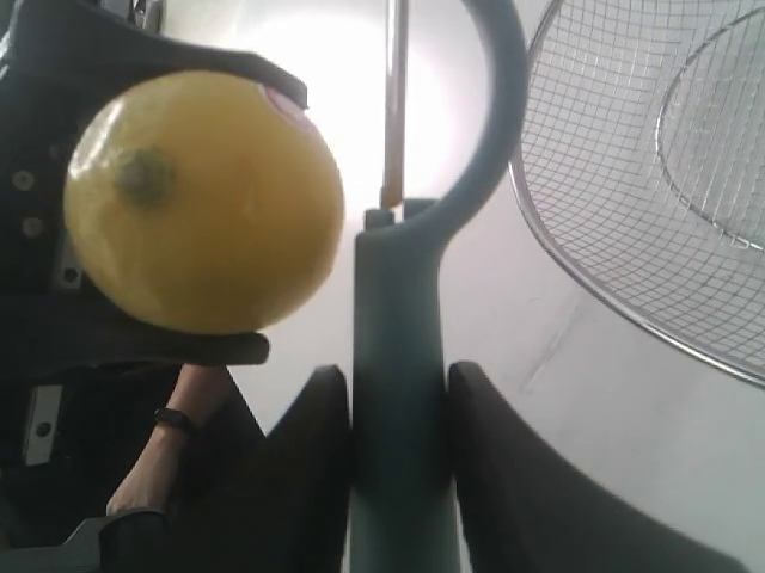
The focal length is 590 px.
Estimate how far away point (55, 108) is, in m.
0.148
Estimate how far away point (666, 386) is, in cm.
29.0
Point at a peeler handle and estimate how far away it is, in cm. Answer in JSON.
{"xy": [401, 395], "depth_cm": 10.4}
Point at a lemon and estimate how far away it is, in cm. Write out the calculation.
Pixel: (204, 201)
Edges: (65, 183), (342, 222)
Span in pixels = √((342 − 65)² + (222 − 183)²) = 280 px
Real span ≈ 5.3 cm
Depth = focal length × real span / span in pixels = 590 × 5.3 / 280 = 11.2 cm
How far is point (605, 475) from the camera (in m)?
0.306
